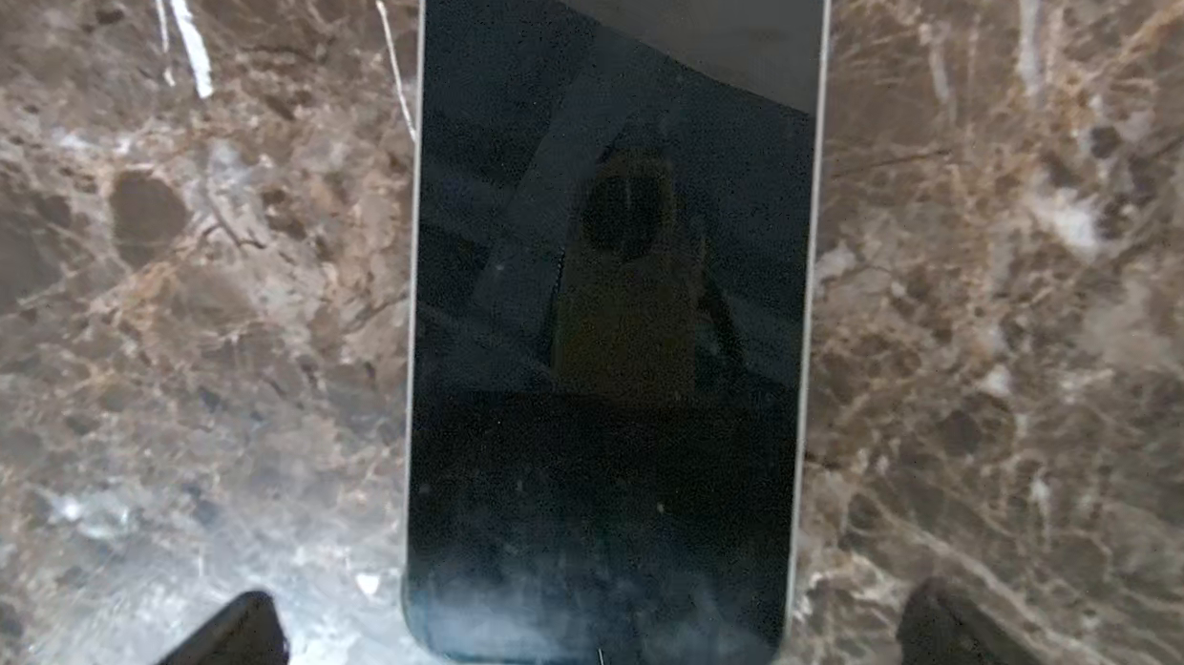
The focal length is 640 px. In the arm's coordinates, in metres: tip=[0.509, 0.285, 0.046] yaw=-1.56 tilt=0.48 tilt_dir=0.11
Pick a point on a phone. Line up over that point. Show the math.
Phone: at (616, 235)
Spot straight below the gripper: (595, 555)
Offset right in the image: about 0.005 m
Offset up in the image: about 0.055 m
Image right, in the arm's axes = (cos(yaw), sin(yaw)) = (cos(-1.56), sin(-1.56)) = (0.011, -1.000)
Image up, in the arm's axes = (-sin(yaw), cos(yaw)) = (1.000, 0.011)
Move = offset right * image right + offset up * image up = 0.005 * (0.011, -1.000) + 0.055 * (1.000, 0.011) = (0.055, -0.004) m
New position = tip + move = (0.509, 0.285) + (0.055, -0.004) = (0.564, 0.281) m
Length of the move = sqrt(0.055^2 + (-0.004)^2) = 0.055 m
Lined up before moving (within 0.02 m)? 0.055 >= 0.02, so no
